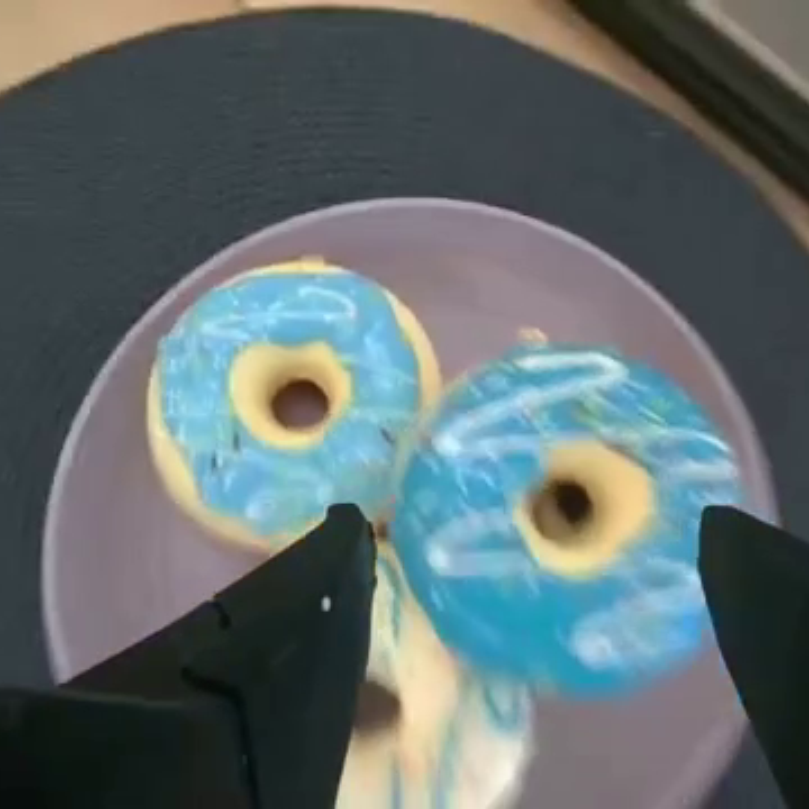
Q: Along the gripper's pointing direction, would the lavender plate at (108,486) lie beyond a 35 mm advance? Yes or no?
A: Yes
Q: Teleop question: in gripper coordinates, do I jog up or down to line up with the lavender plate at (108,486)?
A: Down
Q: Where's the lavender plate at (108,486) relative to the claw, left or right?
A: Left
